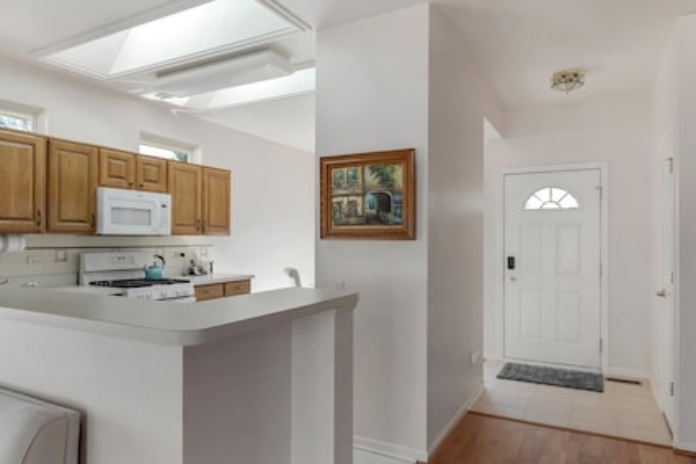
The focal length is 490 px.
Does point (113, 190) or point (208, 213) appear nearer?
point (113, 190)

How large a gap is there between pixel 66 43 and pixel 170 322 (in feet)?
9.67

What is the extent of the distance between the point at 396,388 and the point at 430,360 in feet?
0.87

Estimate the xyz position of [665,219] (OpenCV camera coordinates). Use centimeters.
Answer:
(228, -8, 376)

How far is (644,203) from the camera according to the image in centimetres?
477

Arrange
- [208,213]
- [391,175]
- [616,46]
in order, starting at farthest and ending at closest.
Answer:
[208,213] > [616,46] > [391,175]

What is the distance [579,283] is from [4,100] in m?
5.32

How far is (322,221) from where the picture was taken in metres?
3.19

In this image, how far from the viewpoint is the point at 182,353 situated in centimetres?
131

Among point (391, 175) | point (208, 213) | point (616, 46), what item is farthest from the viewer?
point (208, 213)

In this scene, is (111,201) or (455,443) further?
(111,201)

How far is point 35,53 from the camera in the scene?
3.42 meters

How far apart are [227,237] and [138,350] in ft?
14.7

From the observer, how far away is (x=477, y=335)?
161 inches

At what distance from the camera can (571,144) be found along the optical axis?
5.01 meters

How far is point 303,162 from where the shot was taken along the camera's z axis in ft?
24.4

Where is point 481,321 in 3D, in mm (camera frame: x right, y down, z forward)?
(1111, 759, 4226)

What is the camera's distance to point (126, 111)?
4.52 metres

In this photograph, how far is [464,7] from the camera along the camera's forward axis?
2.96 meters

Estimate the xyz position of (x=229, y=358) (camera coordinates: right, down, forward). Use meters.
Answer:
(-0.38, 0.40, 1.51)

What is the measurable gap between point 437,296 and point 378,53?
5.00ft

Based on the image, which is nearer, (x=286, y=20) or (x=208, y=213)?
(x=286, y=20)

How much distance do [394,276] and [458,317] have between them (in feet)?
2.64
